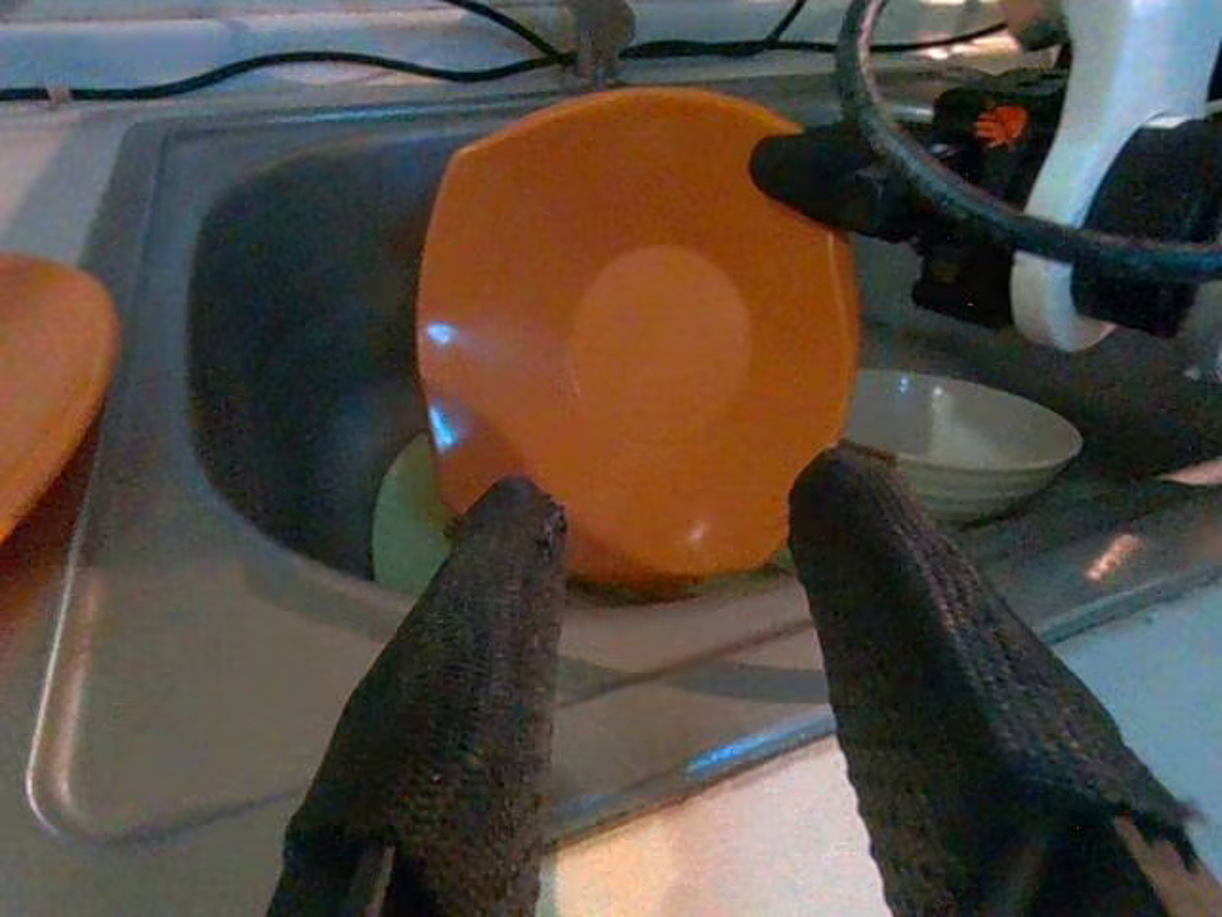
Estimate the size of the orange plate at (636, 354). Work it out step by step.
Actual size ≈ 18.0 cm
Opposite edges: (636, 90), (636, 585)
Size in the image = 585 - 90 = 495 px
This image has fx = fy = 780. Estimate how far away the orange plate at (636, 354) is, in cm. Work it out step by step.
Distance = focal length * actual size / size in the image = 780 * 18.0 / 495 = 28.4 cm
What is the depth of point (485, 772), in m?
0.062
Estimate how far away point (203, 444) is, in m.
0.208
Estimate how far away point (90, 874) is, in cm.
10.9
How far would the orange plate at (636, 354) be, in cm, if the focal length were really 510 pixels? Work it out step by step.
Distance = focal length * actual size / size in the image = 510 * 18.0 / 495 = 18.5 cm
